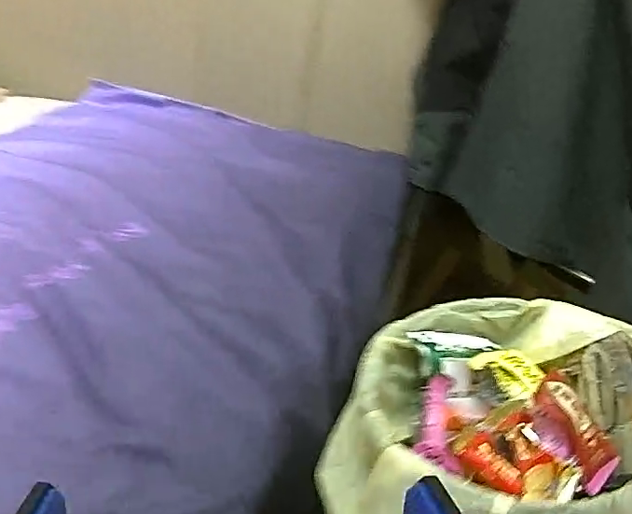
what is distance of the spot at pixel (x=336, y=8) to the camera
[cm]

82.6 centimeters

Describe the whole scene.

A wrinkled purple cloth with some pinkish markings covers the left side, in front of a plain beige surface. On the right, dark grey fabric hangs above a pale, soft-sided bin filled with red, pink, yellow and green packets. Two blue-and-black gripper tips poke in at the bottom edge.

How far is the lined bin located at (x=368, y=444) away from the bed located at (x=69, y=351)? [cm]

21.1 centimeters

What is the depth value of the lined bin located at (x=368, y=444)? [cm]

31.4 centimeters

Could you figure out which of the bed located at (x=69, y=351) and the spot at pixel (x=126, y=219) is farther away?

the spot at pixel (x=126, y=219)

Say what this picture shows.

The picture shows a purple cloth spread out next to a pale bin full of colorful packets, with dark fabric hanging behind.

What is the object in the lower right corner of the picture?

It is a pale, fabric-like bin or basket holding colorful packets and wrappers.

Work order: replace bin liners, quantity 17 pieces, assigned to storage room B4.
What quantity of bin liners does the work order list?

The work order lists 17 pieces.

